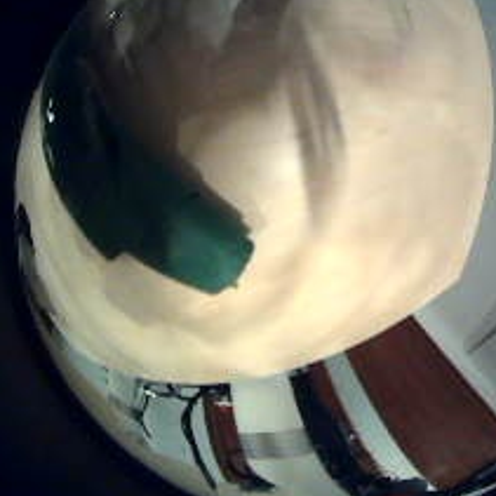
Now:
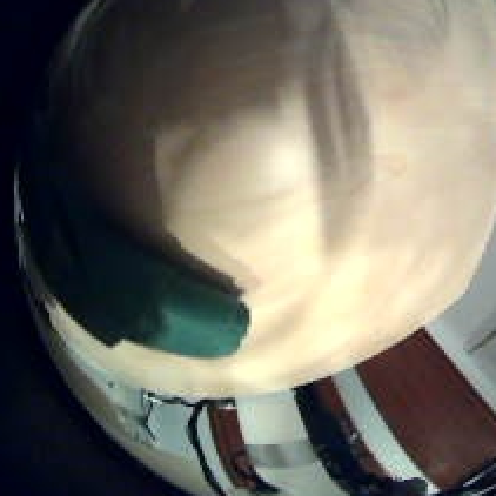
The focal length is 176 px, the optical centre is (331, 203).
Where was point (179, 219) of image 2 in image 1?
[206, 154]
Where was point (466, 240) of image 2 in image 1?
[452, 214]
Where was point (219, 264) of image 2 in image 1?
[230, 199]
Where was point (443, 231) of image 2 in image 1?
[425, 197]
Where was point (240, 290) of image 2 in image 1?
[247, 228]
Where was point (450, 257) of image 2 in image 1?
[436, 228]
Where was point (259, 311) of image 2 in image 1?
[262, 253]
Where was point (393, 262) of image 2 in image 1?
[380, 218]
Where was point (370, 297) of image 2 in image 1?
[361, 255]
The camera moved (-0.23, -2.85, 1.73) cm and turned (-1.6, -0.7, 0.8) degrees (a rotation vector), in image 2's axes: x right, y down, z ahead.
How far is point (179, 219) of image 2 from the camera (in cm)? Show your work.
Match in image 1: (206, 154)
Lens distortion: too large to triangulate
Estimated depth ≈ 4.9 cm
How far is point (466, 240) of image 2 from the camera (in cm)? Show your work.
Match in image 1: (452, 214)
Lens distortion: too large to triangulate
Estimated depth ≈ 13.2 cm
